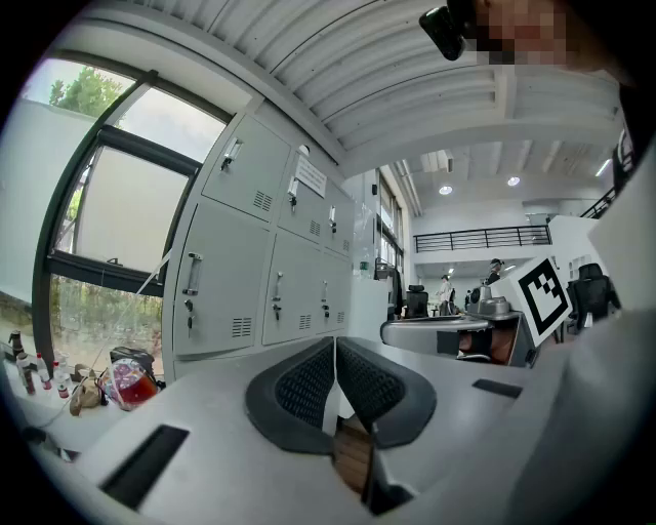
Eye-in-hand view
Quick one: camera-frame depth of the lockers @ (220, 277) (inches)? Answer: 15.5 in
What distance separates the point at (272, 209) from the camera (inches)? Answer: 22.0 in
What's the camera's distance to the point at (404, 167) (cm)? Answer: 409.4 cm
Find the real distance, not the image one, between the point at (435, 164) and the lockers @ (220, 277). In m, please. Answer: 5.856 m
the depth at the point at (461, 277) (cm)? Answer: 465.0 cm
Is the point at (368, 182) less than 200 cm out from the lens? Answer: nope
